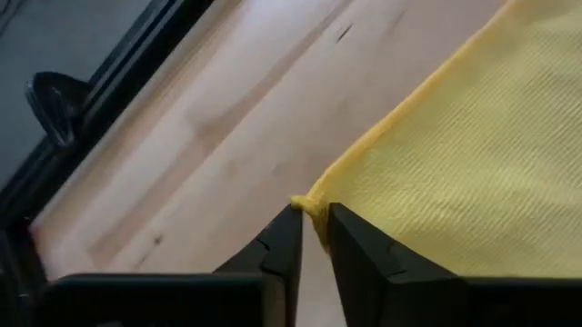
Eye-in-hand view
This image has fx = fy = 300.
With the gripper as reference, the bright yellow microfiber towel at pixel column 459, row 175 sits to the right.
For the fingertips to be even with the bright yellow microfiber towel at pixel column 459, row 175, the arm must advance 3 cm.
